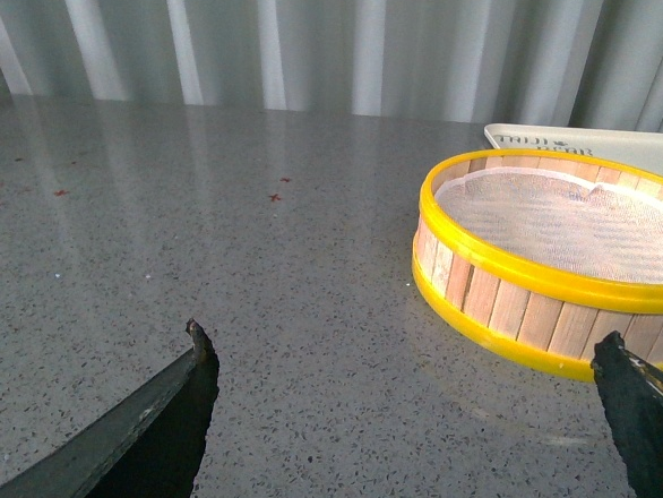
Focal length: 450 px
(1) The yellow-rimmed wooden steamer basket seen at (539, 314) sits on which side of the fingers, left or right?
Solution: right
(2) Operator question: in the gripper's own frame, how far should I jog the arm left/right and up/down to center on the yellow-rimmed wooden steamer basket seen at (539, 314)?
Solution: 9.1 cm right and 8.7 cm down
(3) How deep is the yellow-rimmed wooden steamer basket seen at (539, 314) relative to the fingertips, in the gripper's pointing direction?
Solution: roughly 12.8 cm
